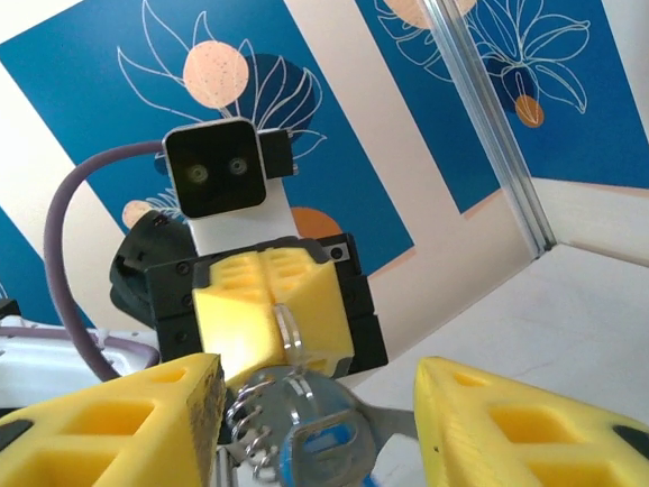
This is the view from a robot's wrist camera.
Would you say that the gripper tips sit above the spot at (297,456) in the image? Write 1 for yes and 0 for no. 1
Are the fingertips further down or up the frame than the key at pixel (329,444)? up
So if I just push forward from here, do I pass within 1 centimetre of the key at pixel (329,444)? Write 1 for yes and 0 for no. 0
